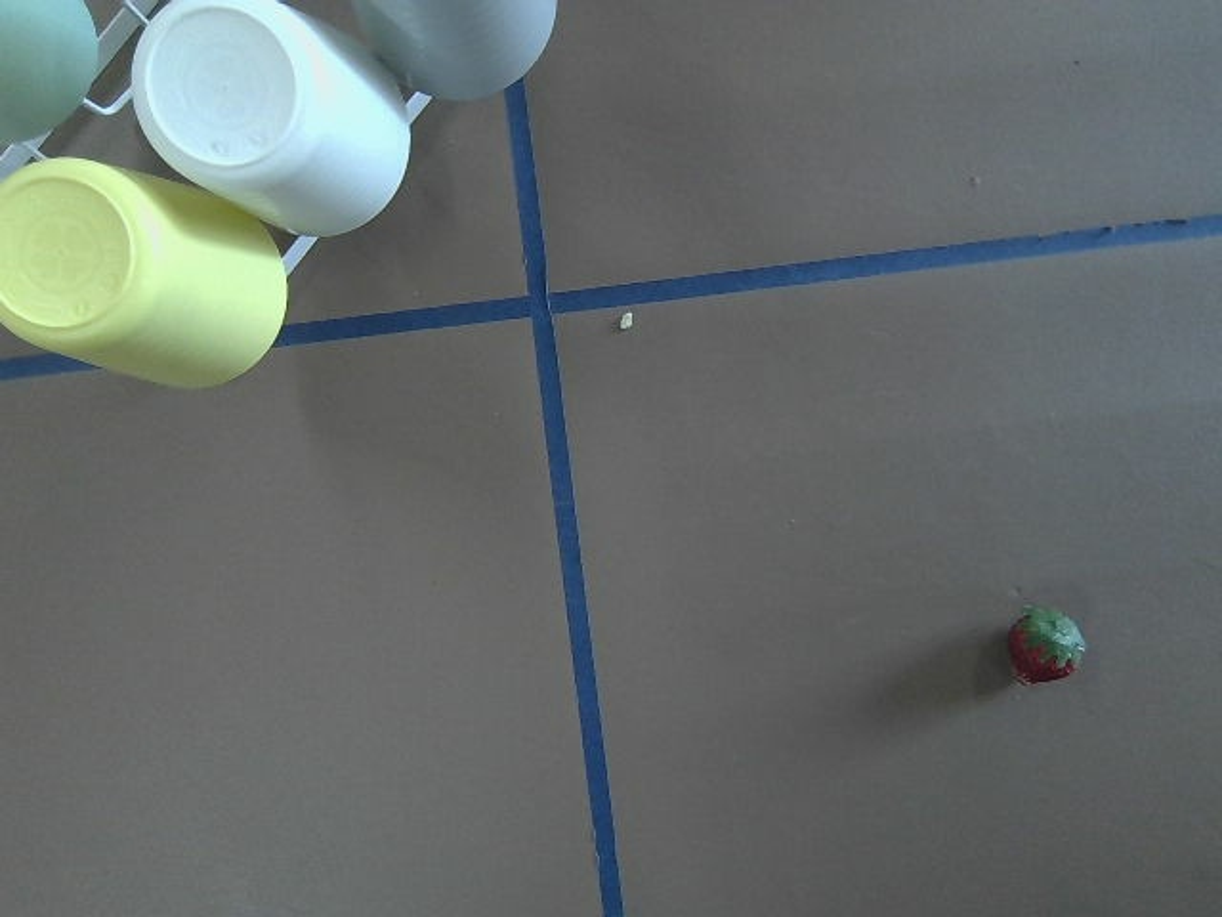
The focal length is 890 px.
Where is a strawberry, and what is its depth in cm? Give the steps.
Position in the image: (1045, 639)
Edges: (1047, 608), (1047, 681)
Apparent size = 681 − 608 = 73 px
Actual size ≈ 3.2 cm
Depth = focal length × actual size / apparent size = 890 × 3.2 / 73 = 39.0 cm
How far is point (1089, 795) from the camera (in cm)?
42.0
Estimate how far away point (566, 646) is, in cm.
41.9
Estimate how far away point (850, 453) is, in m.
0.414
